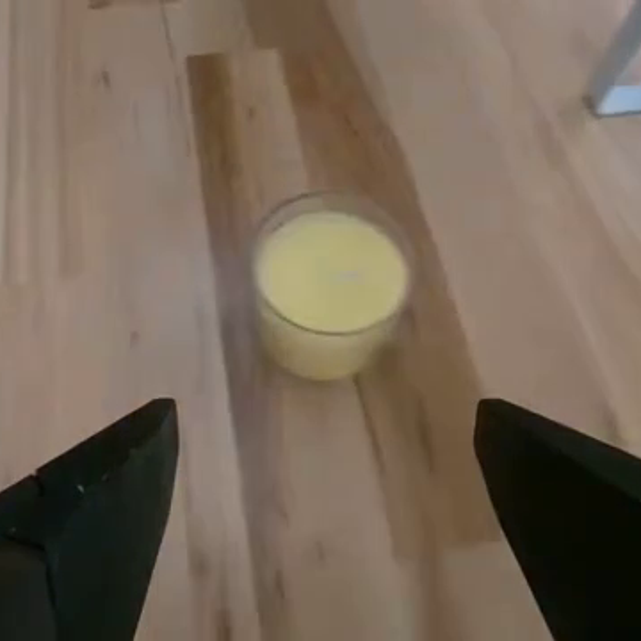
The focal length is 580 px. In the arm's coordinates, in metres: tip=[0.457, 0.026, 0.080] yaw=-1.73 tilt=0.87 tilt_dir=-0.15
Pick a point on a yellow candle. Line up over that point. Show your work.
Yellow candle: at (333, 275)
Spot straight below the gripper: (316, 511)
Error right in the picture ≈ 0.005 m
Error up in the picture ≈ 0.061 m
Picture right, in the arm's axes = (cos(yaw), sin(yaw)) = (cos(-1.73), sin(-1.73)) = (-0.159, -0.987)
Picture up, in the arm's axes = (-sin(yaw), cos(yaw)) = (0.987, -0.159)
Move = error right × picture right + error up × picture up = 0.005 × (-0.159, -0.987) + 0.061 × (0.987, -0.159) = (0.059, -0.015) m
Target = tip + move = (0.457, 0.026) + (0.059, -0.015) = (0.516, 0.011) m
Length of the move = √(0.059² + (-0.015)²) = 0.061 m
Lined up before moving (within 0.02 m)? 0.061 ≥ 0.02, so no
